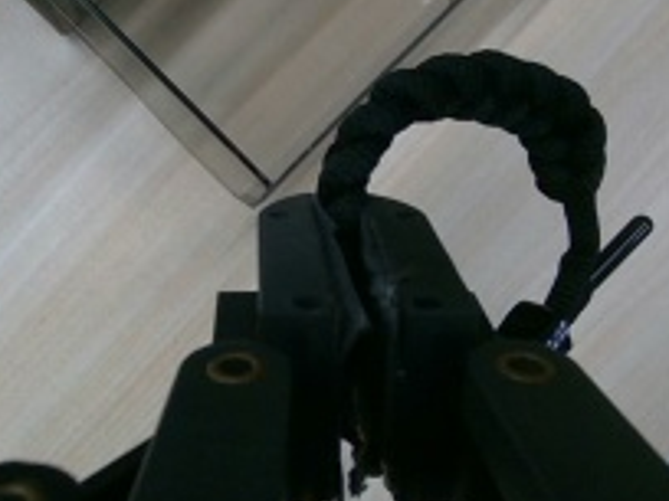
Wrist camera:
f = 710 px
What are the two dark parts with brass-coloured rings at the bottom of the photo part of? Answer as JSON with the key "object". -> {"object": "gripper"}
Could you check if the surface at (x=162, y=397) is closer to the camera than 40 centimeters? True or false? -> true
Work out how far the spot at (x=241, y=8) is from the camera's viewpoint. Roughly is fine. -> The z-distance from the camera to the spot at (x=241, y=8) is 21 centimeters.
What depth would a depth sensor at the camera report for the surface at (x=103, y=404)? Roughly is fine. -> The image puts the surface at (x=103, y=404) at a depth of 22 centimeters.
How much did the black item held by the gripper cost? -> The photo can't show its price.
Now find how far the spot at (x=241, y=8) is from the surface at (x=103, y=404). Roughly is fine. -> The distance separating the surface at (x=103, y=404) and the spot at (x=241, y=8) is roughly 13 centimeters.
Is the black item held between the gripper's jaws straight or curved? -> It is curved.
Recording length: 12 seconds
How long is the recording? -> The recording is 12 seconds long.
